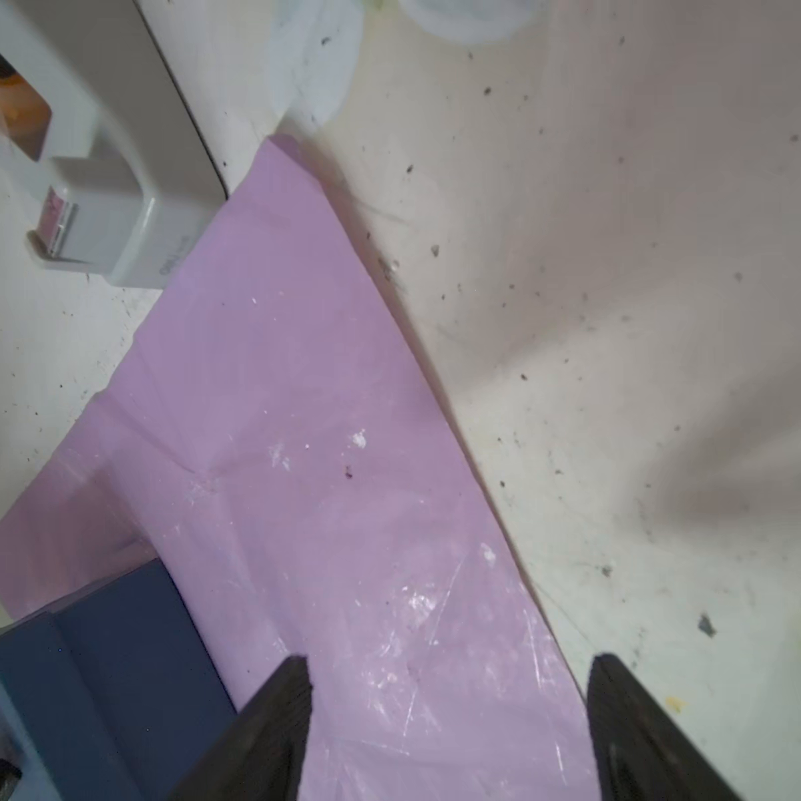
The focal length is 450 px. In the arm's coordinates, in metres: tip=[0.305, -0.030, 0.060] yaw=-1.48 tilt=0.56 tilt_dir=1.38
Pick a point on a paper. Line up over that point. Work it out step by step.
Paper: pixel (263, 452)
Going straight down, the gripper lands at: (529, 558)
Offset right in the picture ~ -0.113 m
Offset up in the picture ~ 0.010 m
Picture right, in the arm's axes = (cos(yaw), sin(yaw)) = (cos(-1.48), sin(-1.48)) = (0.091, -0.996)
Picture up, in the arm's axes = (-sin(yaw), cos(yaw)) = (0.996, 0.091)
Move = offset right * picture right + offset up * picture up = -0.113 * (0.091, -0.996) + 0.010 * (0.996, 0.091) = (0.000, 0.113) m
Target = tip + move = (0.305, -0.030) + (0.000, 0.113) = (0.305, 0.083) m
Length of the move = sqrt(0.000**2 + 0.113**2) = 0.113 m
Lined up to begin with (within 0.02 m)? 0.113 >= 0.02, so no
